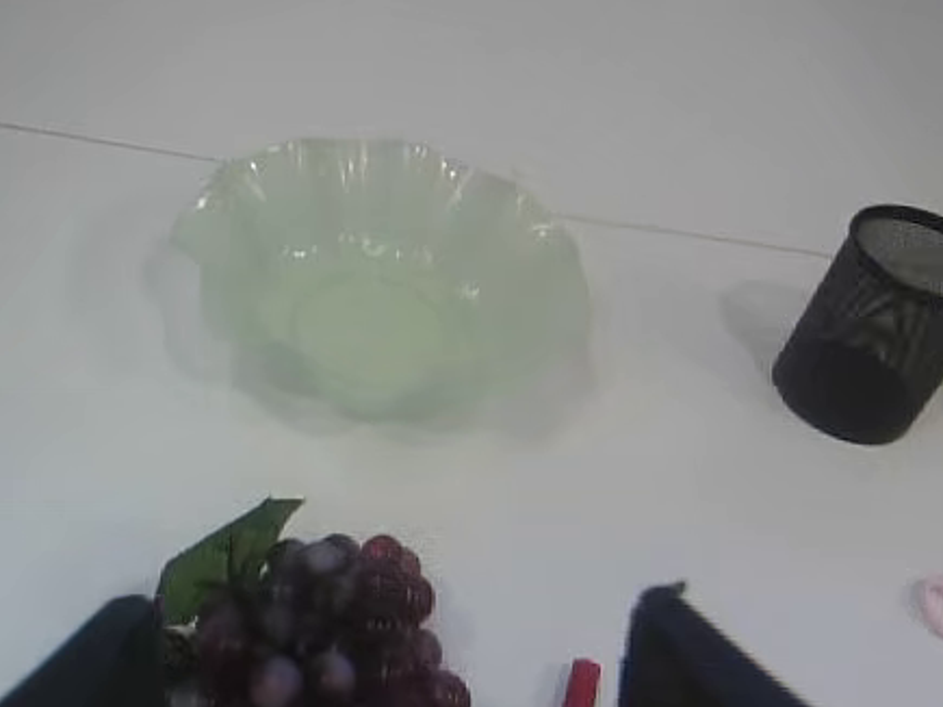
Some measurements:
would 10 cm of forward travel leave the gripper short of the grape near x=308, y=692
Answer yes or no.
Yes
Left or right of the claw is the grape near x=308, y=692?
Left!
